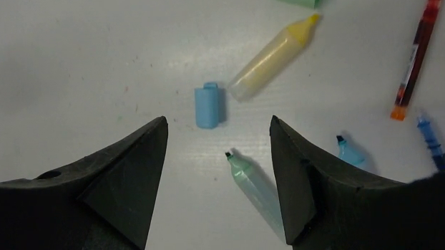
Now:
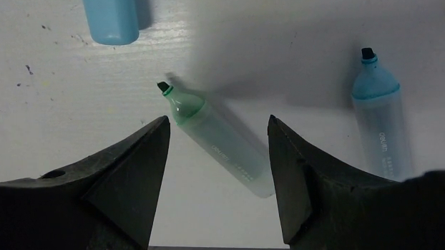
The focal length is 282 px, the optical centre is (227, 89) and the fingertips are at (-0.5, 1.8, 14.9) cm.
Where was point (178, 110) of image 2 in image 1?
[234, 169]
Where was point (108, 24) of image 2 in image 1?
[204, 118]
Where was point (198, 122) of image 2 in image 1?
[245, 178]
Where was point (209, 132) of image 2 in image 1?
[252, 185]
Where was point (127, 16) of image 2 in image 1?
[213, 114]
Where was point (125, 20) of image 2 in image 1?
[212, 116]
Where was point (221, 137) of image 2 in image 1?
[258, 190]
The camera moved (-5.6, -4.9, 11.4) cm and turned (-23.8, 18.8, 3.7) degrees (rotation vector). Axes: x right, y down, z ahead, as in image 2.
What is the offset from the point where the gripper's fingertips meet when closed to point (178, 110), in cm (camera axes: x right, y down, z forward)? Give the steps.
In image 1: (234, 169)
Lens distortion: small
With the camera's turn undone = (234, 169) rotated by (23.8, -18.8, -3.7) degrees = (140, 52)
Parallax in y = 52 − 110 = -58 px
Pixels from centre = 52 − 89 = -37 px
Depth = (focal length × move down − pixels from centre × move ahead) / parallax = (282 × (-4.9) − (-37) × 11.4) / (-58) = (-1381.8 − (-421.8)) / (-58) = -960 / (-58) = 16.6 cm
Right of the camera = (x − centre x) × depth / focal length = (178 − 227) × 16.6 / 282 = -2.9 cm
Down from the camera = (y − centre y) × depth / focal length = (110 − 89) × 16.6 / 282 = 1.2 cm
From the fingertips = (right, down, depth) − fingertips = (-2.9, 1.2, 16.6) − (-0.5, 1.8, 14.9) = (-2.4, -0.6, 1.7) cm
If I closed now, would that point be between the fingertips? maybe
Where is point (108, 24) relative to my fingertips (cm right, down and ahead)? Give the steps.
In image 1: (204, 118)
Lens distortion: small
With the camera's turn undone = (204, 118) rotated by (23.8, -18.8, -3.7) degrees = (98, -1)
Parallax in y = -1 − 24 = -25 px
Pixels from centre = -1 − 89 = -90 px
Depth = (focal length × move down − pixels from centre × move ahead) / parallax = (282 × (-4.9) − (-90) × 11.4) / (-25) = (-1381.8 − (-1026)) / (-25) = -355.8 / (-25) = 14.2 cm
Right of the camera = (x − centre x) × depth / focal length = (108 − 227) × 14.2 / 282 = -6.0 cm
Down from the camera = (y − centre y) × depth / focal length = (24 − 89) × 14.2 / 282 = -3.3 cm
From the fingertips = (right, down, depth) − fingertips = (-6.0, -3.3, 14.2) − (-0.5, 1.8, 14.9) = (-5.5, -5.1, -0.7) cm
If I closed now, would that point be between the fingertips? no
